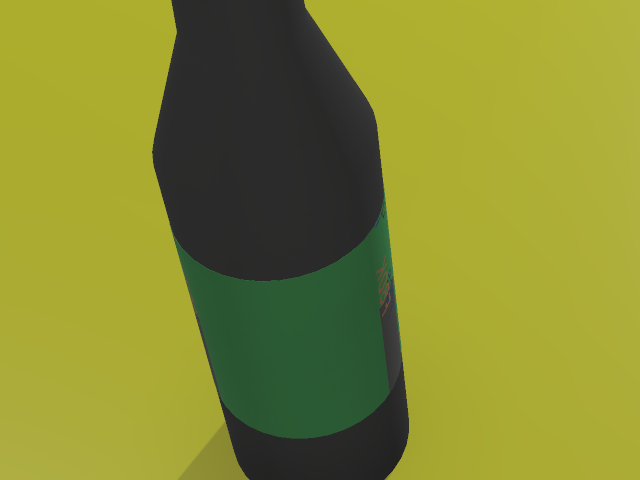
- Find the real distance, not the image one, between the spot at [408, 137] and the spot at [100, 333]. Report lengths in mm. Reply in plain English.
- A straight line from the spot at [408, 137] to the spot at [100, 333] would be 146 millimetres long.
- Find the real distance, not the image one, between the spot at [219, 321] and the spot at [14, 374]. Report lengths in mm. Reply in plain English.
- A straight line from the spot at [219, 321] to the spot at [14, 374] would be 141 millimetres long.
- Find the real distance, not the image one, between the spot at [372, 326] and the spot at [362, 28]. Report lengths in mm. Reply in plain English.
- A straight line from the spot at [372, 326] to the spot at [362, 28] would be 236 millimetres long.
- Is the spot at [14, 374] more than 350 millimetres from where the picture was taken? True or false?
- True.
